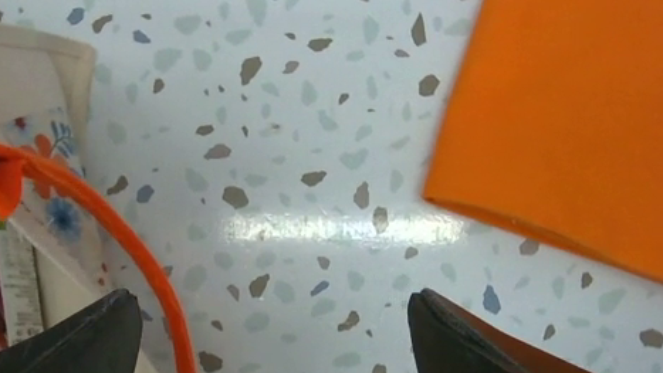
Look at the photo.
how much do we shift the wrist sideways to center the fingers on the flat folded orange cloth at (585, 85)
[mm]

Right 227 millimetres

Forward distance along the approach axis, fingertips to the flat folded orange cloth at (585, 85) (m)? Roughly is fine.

0.26 metres

